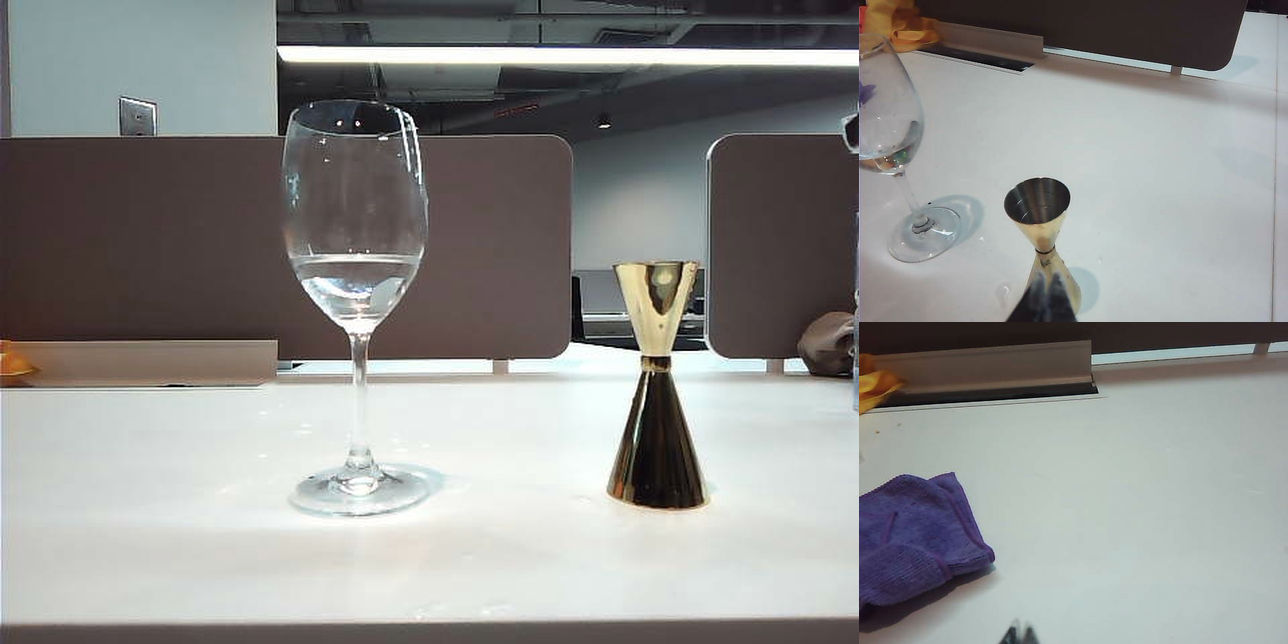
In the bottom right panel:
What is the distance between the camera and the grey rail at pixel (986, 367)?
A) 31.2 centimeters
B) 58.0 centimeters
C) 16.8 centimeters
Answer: B
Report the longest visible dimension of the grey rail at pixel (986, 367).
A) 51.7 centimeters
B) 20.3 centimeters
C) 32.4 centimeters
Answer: C
